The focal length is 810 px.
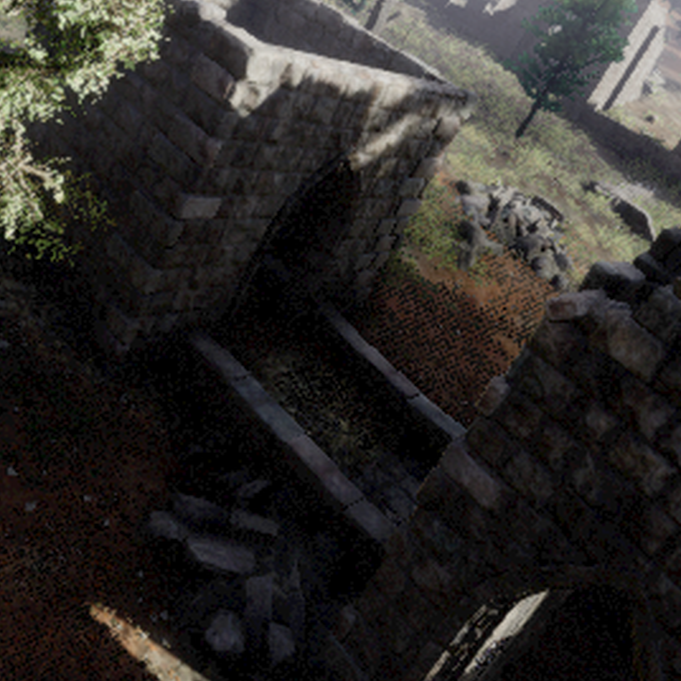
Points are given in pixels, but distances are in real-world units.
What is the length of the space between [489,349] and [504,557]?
10.3 m

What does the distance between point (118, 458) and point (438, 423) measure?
17.5 feet

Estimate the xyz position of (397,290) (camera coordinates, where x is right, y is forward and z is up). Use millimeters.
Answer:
(1233, 17849, 1213)

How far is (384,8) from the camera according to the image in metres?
17.8

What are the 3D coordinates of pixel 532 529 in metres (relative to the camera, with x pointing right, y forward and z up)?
(1.83, 8.27, -1.72)

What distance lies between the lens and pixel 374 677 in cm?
969

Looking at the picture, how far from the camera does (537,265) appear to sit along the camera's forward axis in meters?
22.9

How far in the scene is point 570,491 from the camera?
797 centimetres

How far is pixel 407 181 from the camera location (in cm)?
1428

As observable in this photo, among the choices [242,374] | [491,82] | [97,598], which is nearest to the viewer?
[97,598]

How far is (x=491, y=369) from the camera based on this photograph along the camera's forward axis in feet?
58.5

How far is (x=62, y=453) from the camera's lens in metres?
10.4

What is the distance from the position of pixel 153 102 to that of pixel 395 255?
847 cm

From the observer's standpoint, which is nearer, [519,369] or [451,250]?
[519,369]

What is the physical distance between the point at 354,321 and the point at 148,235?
5.75 metres

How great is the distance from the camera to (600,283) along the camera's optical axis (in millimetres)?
8121

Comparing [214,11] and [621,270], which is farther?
[214,11]

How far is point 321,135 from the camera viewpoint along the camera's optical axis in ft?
38.4

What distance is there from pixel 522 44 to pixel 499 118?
34.0ft

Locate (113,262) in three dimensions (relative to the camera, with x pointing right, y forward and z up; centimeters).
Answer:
(-328, 1158, 119)

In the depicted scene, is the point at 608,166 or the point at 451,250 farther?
the point at 608,166

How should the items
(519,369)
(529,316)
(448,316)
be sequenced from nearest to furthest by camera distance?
(519,369) → (448,316) → (529,316)

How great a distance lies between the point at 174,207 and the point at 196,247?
3.11ft
